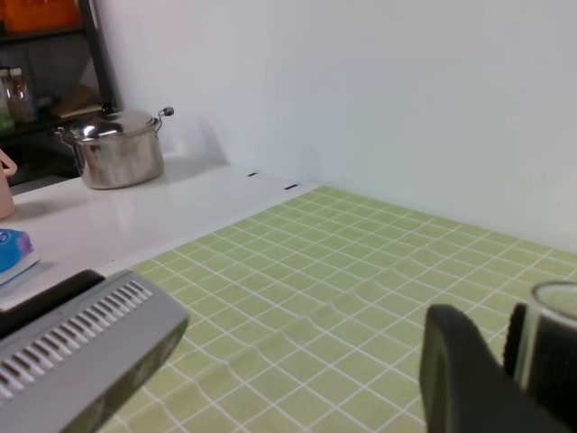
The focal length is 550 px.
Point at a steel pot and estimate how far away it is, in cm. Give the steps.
Pixel: (114, 146)
Edge pixels: (114, 113), (119, 188)
Size in the image = sqrt((119 - 114)**2 + (188 - 113)**2) = 75 px
Actual size ~ 17.5 cm
Distance from the camera = focal length * actual size / size in the image = 550 * 17.5 / 75 = 128.3 cm
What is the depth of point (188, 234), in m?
0.963
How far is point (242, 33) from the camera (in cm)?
115.6
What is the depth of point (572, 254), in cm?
74.3
